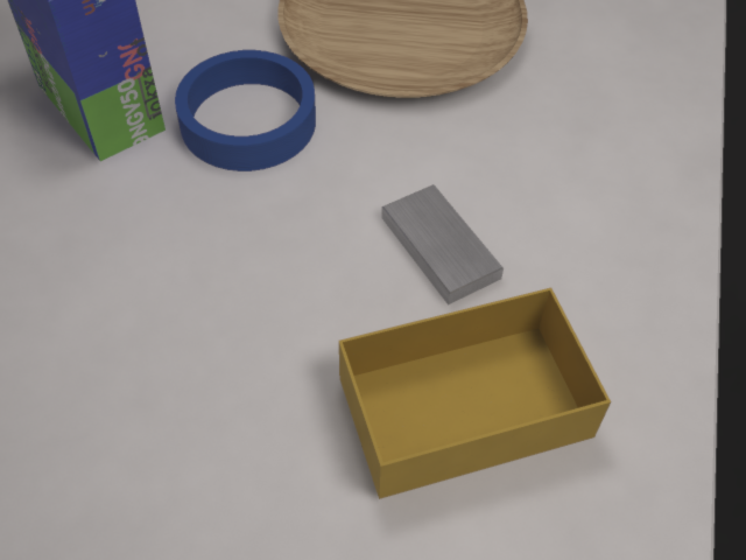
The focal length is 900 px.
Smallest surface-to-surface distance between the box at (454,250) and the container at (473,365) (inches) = 1
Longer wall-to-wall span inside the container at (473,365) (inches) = 5
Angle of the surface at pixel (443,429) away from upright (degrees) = 90
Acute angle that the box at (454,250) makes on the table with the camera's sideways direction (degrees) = 60
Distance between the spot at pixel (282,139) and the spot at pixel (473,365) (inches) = 8
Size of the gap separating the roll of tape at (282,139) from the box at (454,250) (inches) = 3
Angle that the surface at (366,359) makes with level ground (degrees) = 90
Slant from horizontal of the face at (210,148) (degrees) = 90
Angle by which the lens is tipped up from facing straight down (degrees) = 36
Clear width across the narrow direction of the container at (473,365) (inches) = 3
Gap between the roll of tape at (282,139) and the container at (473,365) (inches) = 7
